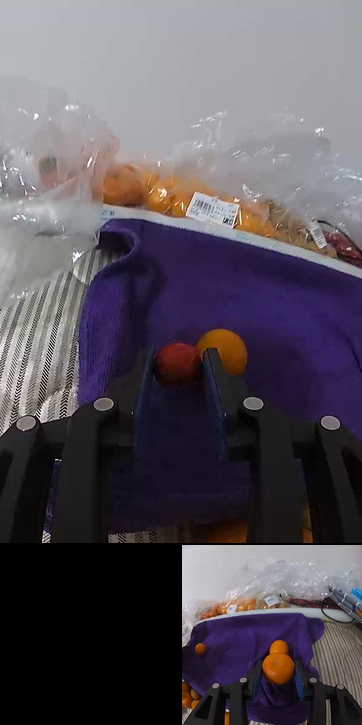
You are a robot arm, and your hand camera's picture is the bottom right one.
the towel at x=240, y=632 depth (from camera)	9.2 inches
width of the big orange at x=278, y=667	1.5 inches
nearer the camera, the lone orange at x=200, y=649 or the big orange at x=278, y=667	The big orange
